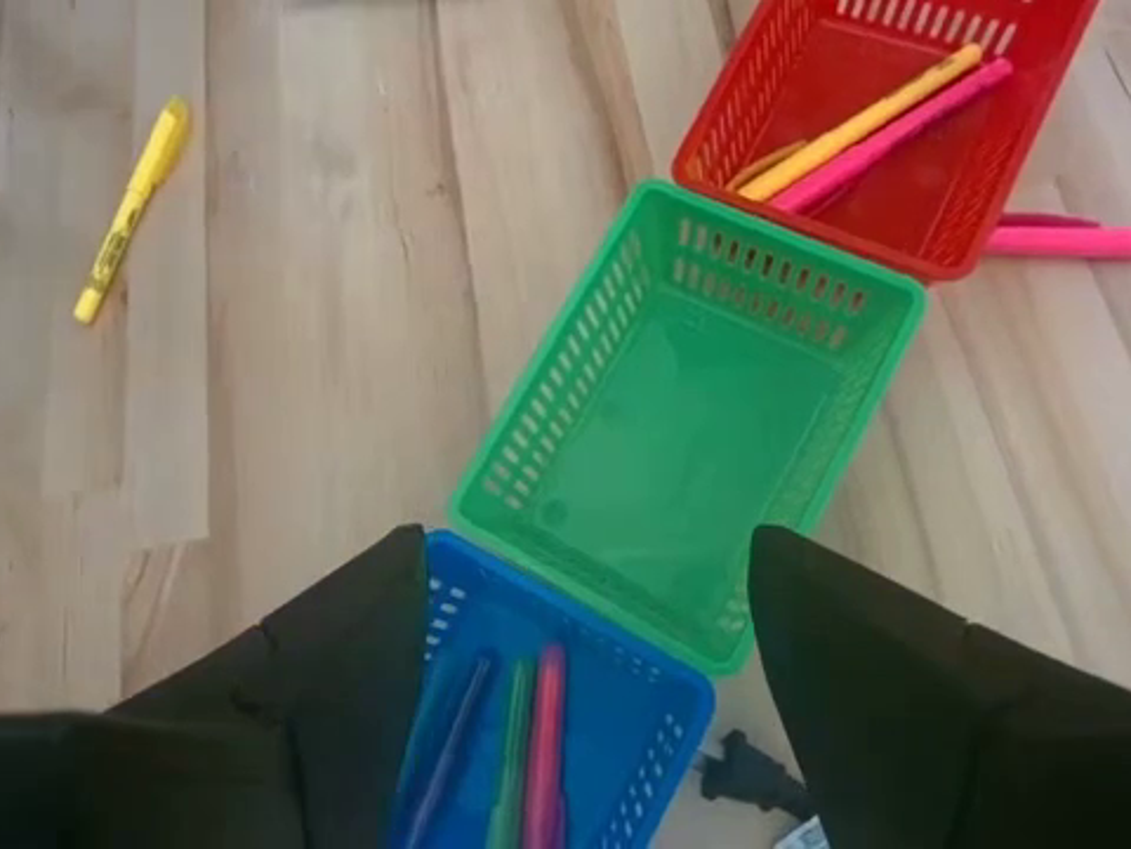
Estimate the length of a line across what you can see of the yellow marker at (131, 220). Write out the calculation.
Physical span ≈ 13.7 cm
Edges: (86, 323), (185, 99)
Apparent span = √((185 - 86)² + (323 - 99)²) = 245 px
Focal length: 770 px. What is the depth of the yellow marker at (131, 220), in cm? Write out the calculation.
Distance = focal length × physical span / apparent span = 770 × 13.7 / 245 = 43.1 cm
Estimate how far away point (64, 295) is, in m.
0.41
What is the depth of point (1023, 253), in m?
0.31
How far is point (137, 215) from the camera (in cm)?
41.3
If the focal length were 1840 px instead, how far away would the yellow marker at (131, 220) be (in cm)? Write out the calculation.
Distance = focal length × physical span / apparent span = 1840 × 13.7 / 245 = 102.9 cm
